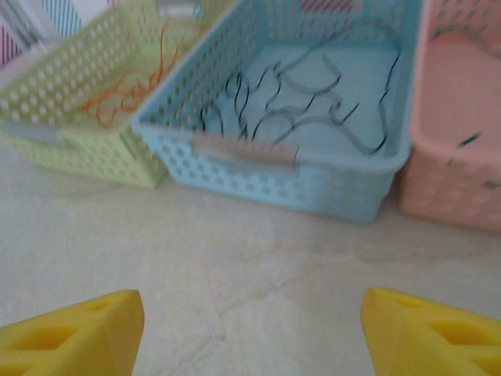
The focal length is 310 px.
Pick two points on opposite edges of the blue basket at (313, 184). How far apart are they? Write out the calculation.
True span ≈ 20.6 cm
Edges: (156, 90), (410, 113)
Span in pixels = √((410 − 156)² + (113 − 90)²) = 255 px
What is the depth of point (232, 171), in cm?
25.1
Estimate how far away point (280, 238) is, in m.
0.256
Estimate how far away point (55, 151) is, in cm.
31.2
